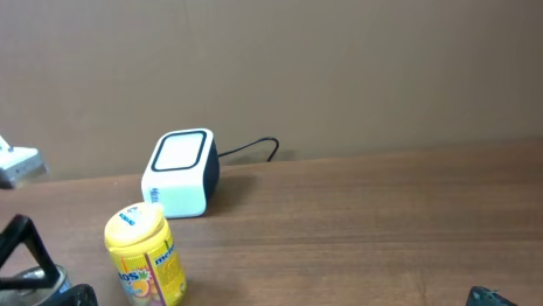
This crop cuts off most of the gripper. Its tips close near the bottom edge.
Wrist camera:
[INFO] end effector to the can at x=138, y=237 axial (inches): 8
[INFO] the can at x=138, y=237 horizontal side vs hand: left
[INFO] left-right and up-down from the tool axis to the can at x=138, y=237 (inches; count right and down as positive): (-5, 5)
